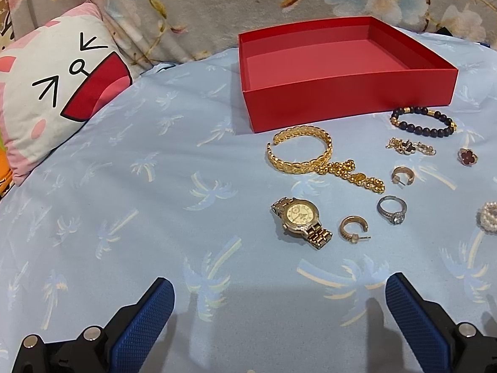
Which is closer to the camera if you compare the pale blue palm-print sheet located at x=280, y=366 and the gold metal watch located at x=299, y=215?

The pale blue palm-print sheet is closer to the camera.

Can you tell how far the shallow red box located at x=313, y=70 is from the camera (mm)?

Roughly 334mm from the viewpoint.

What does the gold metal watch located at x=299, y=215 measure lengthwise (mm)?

38mm or so.

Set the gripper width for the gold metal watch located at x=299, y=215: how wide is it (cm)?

That'd be about 2.1cm.

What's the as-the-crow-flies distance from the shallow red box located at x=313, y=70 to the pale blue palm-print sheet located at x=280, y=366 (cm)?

The distance is about 35.2cm.

